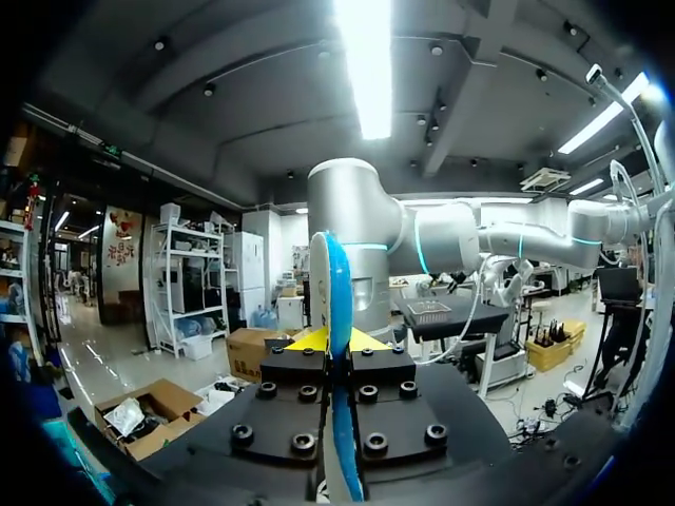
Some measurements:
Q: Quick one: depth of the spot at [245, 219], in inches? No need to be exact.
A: 191 in
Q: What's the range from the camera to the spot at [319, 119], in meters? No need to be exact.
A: 2.94 m
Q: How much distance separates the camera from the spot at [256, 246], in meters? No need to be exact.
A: 4.37 m
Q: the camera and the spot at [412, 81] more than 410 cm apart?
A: no
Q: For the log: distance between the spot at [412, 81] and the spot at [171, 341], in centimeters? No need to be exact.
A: 458 cm
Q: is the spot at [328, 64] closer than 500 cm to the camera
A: yes
